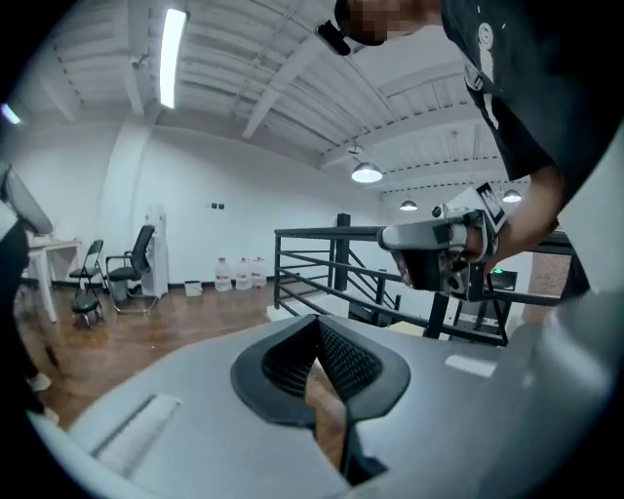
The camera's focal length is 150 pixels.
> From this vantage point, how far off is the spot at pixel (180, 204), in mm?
1655
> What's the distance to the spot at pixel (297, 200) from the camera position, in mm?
2905
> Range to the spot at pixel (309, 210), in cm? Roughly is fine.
310
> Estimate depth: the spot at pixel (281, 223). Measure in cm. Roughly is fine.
275
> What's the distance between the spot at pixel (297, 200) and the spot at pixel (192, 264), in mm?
2213
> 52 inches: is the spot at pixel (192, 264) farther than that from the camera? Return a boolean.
true
